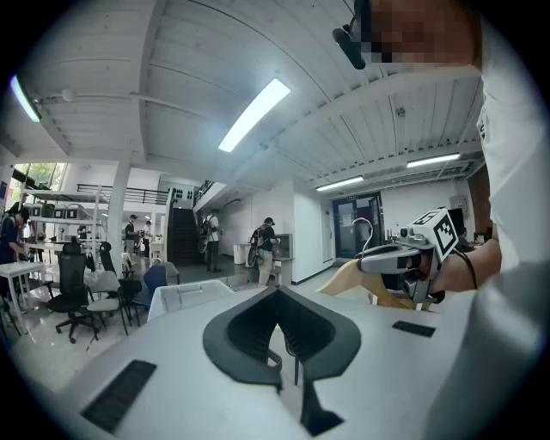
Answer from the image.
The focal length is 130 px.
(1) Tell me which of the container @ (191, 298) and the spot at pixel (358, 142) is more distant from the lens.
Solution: spot at pixel (358, 142)
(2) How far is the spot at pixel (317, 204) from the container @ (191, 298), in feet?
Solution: 12.8
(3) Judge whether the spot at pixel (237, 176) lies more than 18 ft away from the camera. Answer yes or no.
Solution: no
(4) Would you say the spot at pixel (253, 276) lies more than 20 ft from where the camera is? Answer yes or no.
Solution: no
